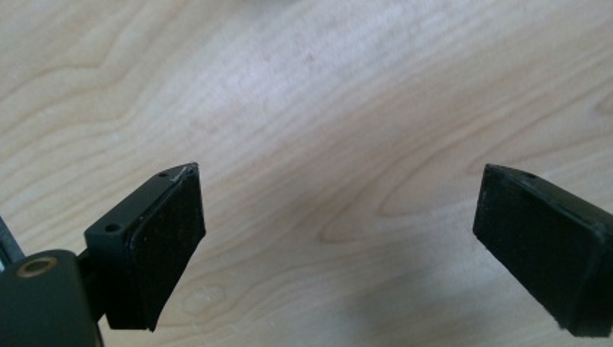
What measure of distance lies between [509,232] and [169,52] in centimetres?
14.2

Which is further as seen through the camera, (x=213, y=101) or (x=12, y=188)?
(x=12, y=188)

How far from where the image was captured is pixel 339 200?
0.135 metres

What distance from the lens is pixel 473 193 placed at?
126 millimetres

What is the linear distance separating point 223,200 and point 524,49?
0.135m

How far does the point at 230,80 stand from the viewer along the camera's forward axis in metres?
0.133

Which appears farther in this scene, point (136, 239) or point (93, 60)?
point (93, 60)

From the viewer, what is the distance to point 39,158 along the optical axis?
0.153m

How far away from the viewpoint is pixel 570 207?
0.067 m

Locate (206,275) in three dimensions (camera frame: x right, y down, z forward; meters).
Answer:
(-0.048, 0.049, 0.150)

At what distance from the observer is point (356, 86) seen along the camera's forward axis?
0.126 metres

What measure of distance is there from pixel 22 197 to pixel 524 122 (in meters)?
0.234

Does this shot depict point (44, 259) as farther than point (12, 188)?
No

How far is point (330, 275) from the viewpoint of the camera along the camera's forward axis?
0.141 meters

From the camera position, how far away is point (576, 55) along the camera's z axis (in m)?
0.114

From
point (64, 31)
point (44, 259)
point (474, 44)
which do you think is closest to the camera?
point (44, 259)

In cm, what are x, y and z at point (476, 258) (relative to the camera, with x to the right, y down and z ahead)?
(7.1, 3.5, 13.0)

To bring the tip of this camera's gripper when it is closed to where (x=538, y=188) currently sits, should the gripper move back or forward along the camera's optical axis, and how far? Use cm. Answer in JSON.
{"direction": "back", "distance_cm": 3.8}

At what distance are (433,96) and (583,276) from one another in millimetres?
79

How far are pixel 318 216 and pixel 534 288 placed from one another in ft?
0.262

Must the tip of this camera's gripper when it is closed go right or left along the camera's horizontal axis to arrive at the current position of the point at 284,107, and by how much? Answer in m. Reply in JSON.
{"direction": "left", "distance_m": 0.019}

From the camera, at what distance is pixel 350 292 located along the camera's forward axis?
14.1 centimetres

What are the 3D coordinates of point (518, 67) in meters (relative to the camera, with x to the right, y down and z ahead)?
(0.079, -0.040, 0.117)

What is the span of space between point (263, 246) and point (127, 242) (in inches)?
3.34

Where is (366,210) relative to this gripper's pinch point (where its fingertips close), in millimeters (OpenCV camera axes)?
(16, 8, 20)

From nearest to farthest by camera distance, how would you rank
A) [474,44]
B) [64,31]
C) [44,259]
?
[44,259]
[474,44]
[64,31]

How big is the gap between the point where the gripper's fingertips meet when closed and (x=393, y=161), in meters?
0.033
